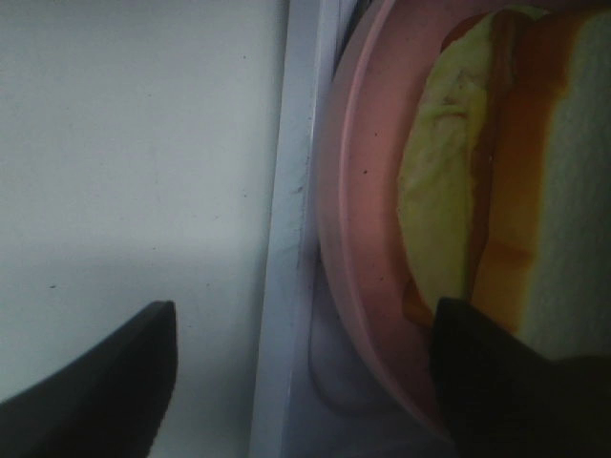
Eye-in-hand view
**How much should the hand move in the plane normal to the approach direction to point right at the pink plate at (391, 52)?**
Right 3.5 centimetres / up 6.3 centimetres.

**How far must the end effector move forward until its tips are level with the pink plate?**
9.2 centimetres.

